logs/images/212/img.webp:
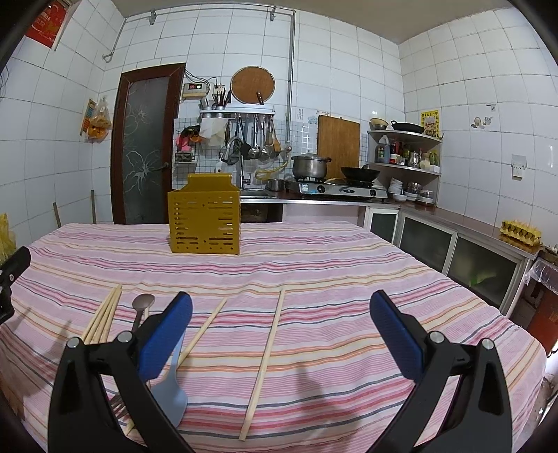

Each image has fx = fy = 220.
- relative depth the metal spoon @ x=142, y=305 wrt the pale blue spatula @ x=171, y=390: 10.8 cm
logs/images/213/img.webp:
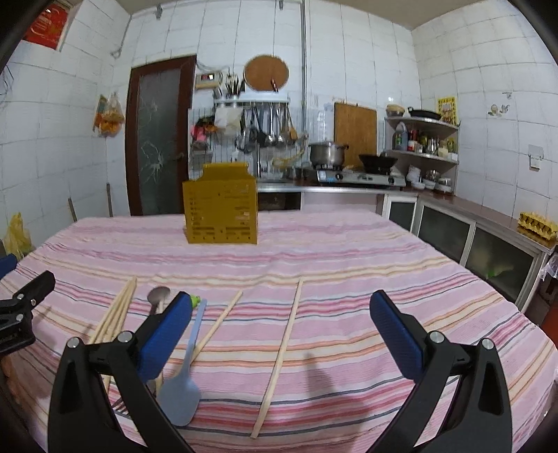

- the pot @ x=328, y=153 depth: 133.3 cm
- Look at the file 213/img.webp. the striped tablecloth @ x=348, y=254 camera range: 37.7 cm
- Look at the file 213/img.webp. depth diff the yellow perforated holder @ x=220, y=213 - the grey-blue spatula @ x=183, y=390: 29.1 cm
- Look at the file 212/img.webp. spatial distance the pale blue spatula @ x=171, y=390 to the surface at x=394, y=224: 168.0 cm
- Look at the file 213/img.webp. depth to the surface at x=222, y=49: 129.2 cm
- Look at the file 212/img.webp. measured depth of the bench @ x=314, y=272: 36.5 cm
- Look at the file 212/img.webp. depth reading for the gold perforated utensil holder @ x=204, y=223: 41.8 cm
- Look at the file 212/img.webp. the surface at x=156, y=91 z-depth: 133.1 cm
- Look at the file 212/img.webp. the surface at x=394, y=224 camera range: 148.2 cm
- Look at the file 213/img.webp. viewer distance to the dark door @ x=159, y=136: 149.2 cm
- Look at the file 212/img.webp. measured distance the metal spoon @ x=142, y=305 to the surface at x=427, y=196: 207.1 cm
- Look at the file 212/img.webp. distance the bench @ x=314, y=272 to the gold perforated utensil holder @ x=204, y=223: 23.5 cm
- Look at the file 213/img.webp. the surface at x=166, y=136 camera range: 150.5 cm
